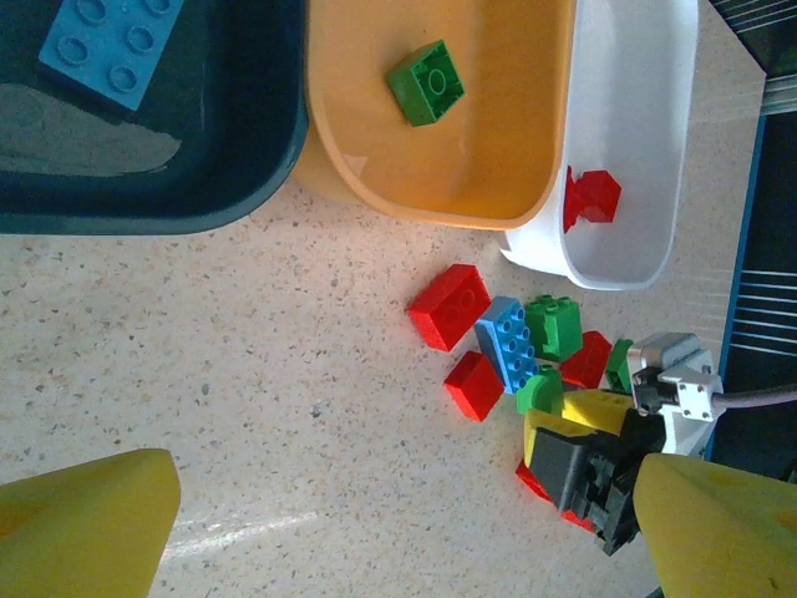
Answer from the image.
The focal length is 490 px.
Imagine someone sliding the red brick at column 593, row 197 over to the dark teal tub at column 150, row 214. Right or left, in the image?
(1) left (2) right
-> (1) left
Horizontally, relative to the dark teal tub at column 150, row 214, is the white tub at column 635, row 112 left or right in the picture?
(1) left (2) right
-> (2) right
Which item is closer to the fingertips of the robot's gripper, the blue brick at column 110, row 44 or the orange-yellow tub at column 374, row 150?
(1) the blue brick (2) the orange-yellow tub
-> (1) the blue brick
Which vertical direction in the frame gets the dark teal tub at column 150, row 214 over to the white tub at column 635, row 112?
(1) up (2) down
-> (1) up
